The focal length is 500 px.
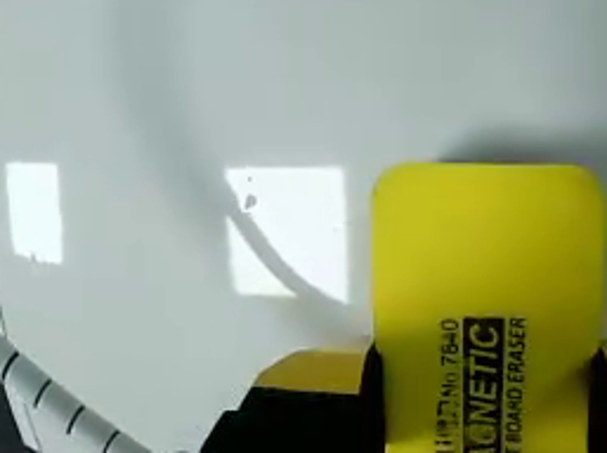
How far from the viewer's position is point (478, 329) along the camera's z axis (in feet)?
0.29

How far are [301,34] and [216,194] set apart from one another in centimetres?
5.5

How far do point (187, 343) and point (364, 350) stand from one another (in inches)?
3.56

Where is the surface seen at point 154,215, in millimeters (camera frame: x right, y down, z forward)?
(-51, -2, 166)

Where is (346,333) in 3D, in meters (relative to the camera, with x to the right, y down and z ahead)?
(0.011, 0.032, 0.146)

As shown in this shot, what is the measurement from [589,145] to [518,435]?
7.7 cm

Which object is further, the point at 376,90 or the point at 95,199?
the point at 95,199

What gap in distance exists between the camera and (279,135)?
14.4 centimetres

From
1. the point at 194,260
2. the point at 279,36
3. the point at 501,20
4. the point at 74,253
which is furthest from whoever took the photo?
the point at 74,253

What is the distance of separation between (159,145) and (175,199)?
0.060 ft

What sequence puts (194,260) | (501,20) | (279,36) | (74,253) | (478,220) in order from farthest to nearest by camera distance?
(74,253) → (194,260) → (279,36) → (501,20) → (478,220)

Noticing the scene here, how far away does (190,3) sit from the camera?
15.1 centimetres

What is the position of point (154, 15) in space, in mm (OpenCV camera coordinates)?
(-56, -67, 157)

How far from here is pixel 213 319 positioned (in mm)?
163

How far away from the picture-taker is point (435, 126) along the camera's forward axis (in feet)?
0.42

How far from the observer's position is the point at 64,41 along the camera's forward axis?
0.18 metres

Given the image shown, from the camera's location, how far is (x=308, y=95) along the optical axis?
139 mm

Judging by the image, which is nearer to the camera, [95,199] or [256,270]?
[256,270]

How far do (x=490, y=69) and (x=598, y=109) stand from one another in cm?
3.2

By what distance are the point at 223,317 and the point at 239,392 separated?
27 mm

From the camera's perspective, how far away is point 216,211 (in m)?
0.16

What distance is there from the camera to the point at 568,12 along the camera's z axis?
10.9 centimetres

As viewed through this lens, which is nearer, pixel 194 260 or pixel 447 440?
pixel 447 440
